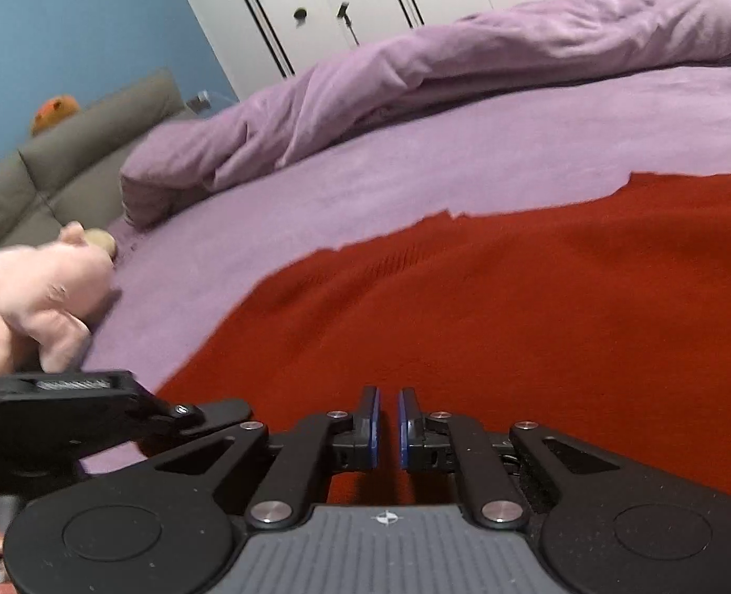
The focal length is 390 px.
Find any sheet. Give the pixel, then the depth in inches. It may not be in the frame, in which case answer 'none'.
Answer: (383, 185), 18 inches
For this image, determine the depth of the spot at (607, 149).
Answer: 12 inches.
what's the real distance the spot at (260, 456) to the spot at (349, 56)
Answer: 33 inches.
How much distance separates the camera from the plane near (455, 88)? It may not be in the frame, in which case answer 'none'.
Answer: none
